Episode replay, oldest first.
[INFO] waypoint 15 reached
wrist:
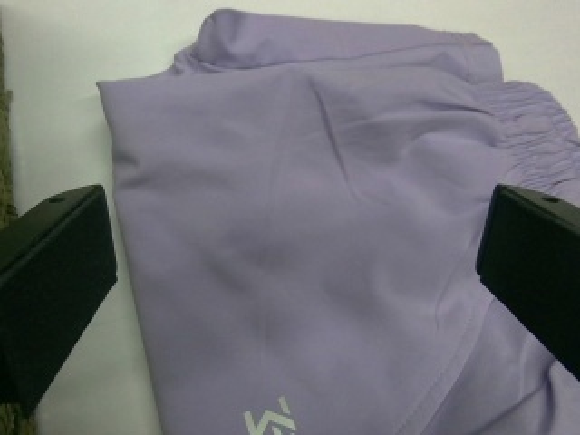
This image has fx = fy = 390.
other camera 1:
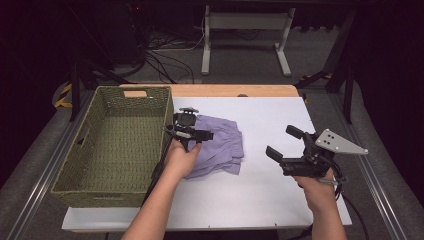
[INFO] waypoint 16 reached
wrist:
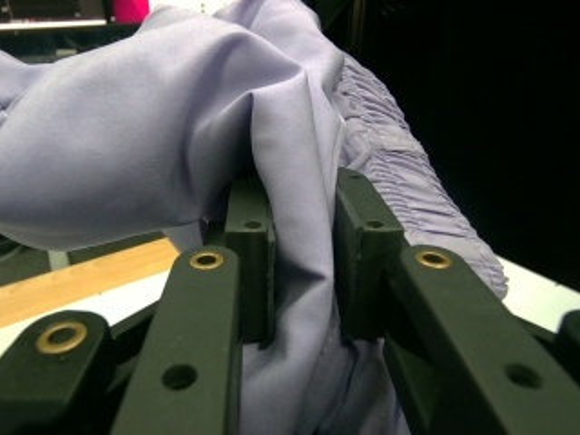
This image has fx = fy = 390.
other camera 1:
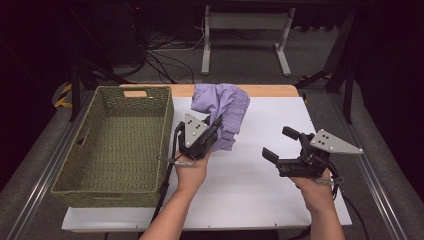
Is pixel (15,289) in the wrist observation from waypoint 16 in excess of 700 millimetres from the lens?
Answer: No
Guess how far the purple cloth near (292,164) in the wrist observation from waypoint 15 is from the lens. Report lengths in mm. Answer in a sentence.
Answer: The depth of the purple cloth near (292,164) in the wrist observation from waypoint 15 is 169 millimetres.
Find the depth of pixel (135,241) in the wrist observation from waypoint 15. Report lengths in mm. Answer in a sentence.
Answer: From where the picture was taken, pixel (135,241) in the wrist observation from waypoint 15 is about 153 millimetres away.
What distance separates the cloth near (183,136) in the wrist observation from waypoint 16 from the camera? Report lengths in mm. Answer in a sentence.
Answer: Along the camera's viewing axis, the cloth near (183,136) in the wrist observation from waypoint 16 is 99 millimetres out.
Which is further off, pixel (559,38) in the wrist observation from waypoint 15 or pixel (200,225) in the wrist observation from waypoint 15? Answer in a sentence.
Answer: Depth comparison of pixel (559,38) in the wrist observation from waypoint 15 and pixel (200,225) in the wrist observation from waypoint 15: the farther is pixel (559,38) in the wrist observation from waypoint 15.
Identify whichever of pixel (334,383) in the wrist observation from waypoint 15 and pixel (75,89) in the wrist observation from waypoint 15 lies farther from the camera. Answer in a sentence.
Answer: Checking pixel (334,383) in the wrist observation from waypoint 15 against pixel (75,89) in the wrist observation from waypoint 15, the farther from the camera turns out to be pixel (75,89) in the wrist observation from waypoint 15.
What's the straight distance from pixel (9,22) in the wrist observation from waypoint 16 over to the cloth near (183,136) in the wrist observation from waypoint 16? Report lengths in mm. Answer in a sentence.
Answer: The distance separating pixel (9,22) in the wrist observation from waypoint 16 and the cloth near (183,136) in the wrist observation from waypoint 16 is roughly 1553 millimetres.
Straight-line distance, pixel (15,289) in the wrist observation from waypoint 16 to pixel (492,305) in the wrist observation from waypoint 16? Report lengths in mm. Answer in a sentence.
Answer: The estimated distance from pixel (492,305) in the wrist observation from waypoint 16 to pixel (15,289) in the wrist observation from waypoint 16 is 493 millimetres.
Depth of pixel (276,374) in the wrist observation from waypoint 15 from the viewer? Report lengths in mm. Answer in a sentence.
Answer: From where the picture was taken, pixel (276,374) in the wrist observation from waypoint 15 is about 150 millimetres away.
